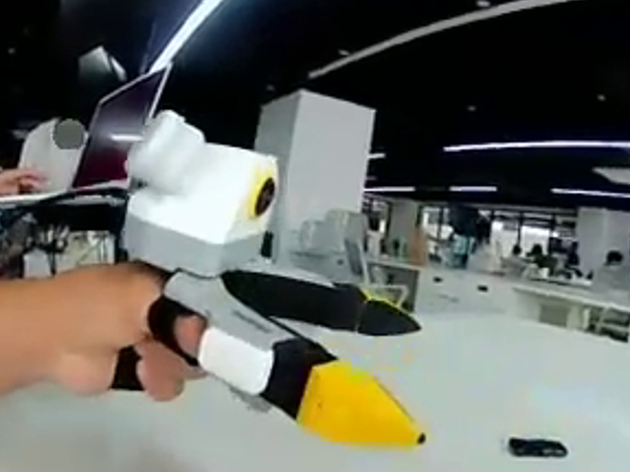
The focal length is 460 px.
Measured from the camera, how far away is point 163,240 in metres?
0.223

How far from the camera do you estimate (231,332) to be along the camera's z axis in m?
0.193

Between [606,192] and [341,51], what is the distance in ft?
10.534

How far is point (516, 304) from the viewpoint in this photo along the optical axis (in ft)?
8.313

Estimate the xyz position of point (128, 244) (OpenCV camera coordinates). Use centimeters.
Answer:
(-10.0, 0.1, 23.4)

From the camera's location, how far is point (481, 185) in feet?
16.728

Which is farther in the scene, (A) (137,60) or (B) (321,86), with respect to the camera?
(B) (321,86)

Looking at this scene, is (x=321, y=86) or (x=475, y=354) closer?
(x=475, y=354)

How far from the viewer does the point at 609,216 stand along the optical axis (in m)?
4.216

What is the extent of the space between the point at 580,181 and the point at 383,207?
7.900 ft

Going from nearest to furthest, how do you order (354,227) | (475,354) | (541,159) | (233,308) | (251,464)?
(233,308) < (251,464) < (475,354) < (354,227) < (541,159)

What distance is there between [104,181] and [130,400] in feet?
1.961

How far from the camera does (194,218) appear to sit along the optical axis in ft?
0.723

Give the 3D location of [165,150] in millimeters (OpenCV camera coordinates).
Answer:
(-73, -43, 214)

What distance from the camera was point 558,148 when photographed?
4.524 metres

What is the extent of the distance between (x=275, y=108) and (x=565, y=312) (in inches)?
155.23

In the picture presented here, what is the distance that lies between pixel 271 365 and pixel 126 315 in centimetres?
8.9

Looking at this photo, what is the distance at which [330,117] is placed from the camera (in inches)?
201.15

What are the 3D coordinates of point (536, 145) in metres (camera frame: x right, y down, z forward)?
(2.337, -1.073, 4.588)

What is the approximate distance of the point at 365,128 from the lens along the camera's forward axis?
5.289 m

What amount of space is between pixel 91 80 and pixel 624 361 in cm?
180.8

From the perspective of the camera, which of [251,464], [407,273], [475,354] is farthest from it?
[407,273]

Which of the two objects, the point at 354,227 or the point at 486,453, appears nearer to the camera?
the point at 486,453
